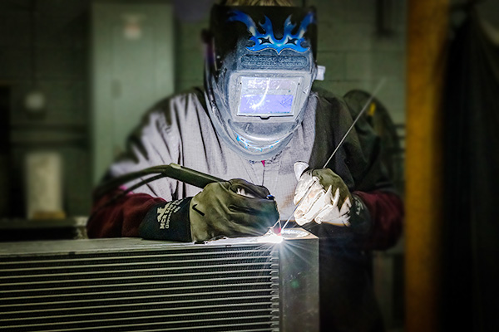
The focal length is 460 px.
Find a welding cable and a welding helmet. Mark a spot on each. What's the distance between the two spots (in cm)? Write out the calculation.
Welding cable: at (125, 180), depth: about 94.8 cm
Welding helmet: at (259, 75), depth: about 90.9 cm
Difference in the image plane: about 34.5 cm
Depth difference = 94.8 - 90.9 = 3.9 cm
Total distance = sqrt(difference in the image plane^2 + depth difference^2) = sqrt(34.5^2 + 3.9^2) = 34.7 cm
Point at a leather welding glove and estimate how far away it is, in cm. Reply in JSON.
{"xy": [231, 210], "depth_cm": 88.5}
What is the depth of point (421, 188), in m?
1.248
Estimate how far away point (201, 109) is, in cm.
96.4
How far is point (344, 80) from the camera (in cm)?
100.5
